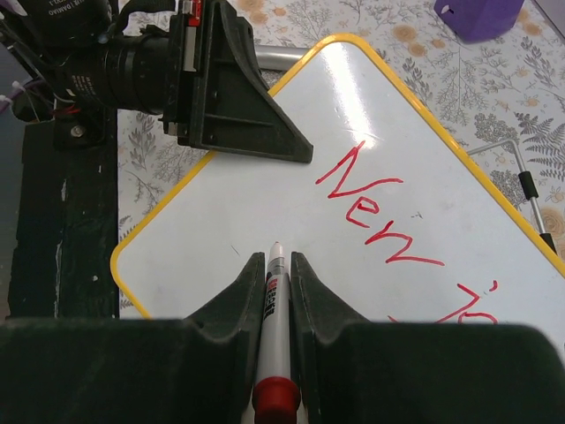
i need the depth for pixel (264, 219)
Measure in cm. Approx. 26.4 centimeters
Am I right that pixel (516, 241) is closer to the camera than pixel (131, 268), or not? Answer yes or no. Yes
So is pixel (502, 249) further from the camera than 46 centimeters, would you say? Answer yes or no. No
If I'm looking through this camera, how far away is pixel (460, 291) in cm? Approx. 24.3 centimeters
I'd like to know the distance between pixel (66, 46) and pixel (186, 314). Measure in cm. Approx. 21.5 centimeters
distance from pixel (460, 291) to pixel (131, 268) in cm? Approx. 25.9 centimeters
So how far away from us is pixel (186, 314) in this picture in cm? Approx. 28.0 centimeters
